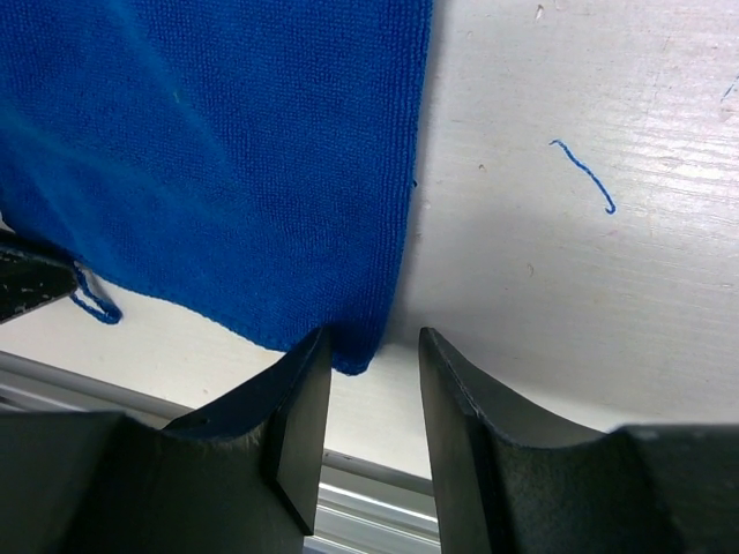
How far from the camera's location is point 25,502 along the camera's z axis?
0.099ft

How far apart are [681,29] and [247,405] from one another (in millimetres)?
113

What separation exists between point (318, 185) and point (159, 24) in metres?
0.058

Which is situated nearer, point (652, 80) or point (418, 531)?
point (652, 80)

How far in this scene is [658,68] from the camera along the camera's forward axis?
0.095 meters

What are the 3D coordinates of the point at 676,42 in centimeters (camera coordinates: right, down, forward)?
(6.1, -4.9, 9.1)

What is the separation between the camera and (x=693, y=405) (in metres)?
0.134

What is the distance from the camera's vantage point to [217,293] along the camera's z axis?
0.167 m

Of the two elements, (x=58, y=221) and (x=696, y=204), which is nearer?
(x=696, y=204)

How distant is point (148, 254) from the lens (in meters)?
0.166

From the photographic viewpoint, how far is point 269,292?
0.522ft

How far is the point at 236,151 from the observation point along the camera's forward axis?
0.433 ft

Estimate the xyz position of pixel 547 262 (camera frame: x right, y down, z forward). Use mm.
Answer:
(47, -6, 125)

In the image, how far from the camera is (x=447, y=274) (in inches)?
5.36

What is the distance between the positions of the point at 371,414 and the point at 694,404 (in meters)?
0.109

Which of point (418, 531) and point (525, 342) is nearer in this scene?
point (525, 342)

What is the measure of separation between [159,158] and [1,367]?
0.206m

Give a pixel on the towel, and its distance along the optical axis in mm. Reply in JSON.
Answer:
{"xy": [232, 151], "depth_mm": 132}
